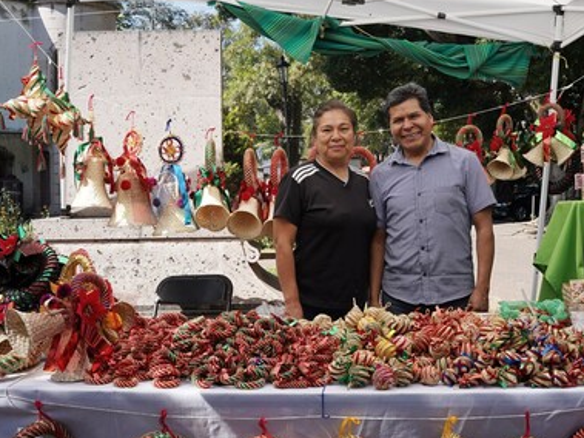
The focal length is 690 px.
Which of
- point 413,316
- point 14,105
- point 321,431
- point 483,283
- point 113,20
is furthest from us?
point 113,20

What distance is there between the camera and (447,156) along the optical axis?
2990 mm

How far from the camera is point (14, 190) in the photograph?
22.2m

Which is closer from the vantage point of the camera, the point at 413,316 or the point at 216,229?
the point at 413,316

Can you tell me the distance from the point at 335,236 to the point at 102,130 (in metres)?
3.05

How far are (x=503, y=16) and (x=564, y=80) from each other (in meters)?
9.24

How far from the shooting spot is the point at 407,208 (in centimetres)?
294

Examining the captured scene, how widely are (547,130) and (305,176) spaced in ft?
7.90

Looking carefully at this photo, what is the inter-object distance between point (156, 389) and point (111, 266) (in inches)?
143

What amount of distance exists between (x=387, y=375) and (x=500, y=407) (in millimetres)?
341

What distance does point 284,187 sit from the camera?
2.91m

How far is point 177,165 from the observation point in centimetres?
439

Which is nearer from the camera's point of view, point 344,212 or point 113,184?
point 344,212

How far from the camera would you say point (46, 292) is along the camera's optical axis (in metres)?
2.44

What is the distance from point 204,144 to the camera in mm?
5423

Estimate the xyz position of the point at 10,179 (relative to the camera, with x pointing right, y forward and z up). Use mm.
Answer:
(-8948, 22726, 1239)

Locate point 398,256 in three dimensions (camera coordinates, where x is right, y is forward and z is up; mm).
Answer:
(459, 2948, -163)

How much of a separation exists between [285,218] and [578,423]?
1.38m

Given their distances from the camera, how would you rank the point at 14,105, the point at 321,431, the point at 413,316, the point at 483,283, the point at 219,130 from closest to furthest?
the point at 321,431, the point at 413,316, the point at 483,283, the point at 14,105, the point at 219,130

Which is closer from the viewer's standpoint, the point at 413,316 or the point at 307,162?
the point at 413,316

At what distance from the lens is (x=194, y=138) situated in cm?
536

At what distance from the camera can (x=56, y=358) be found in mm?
2239

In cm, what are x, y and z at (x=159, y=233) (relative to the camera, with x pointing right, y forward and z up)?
(-85, 453, -10)
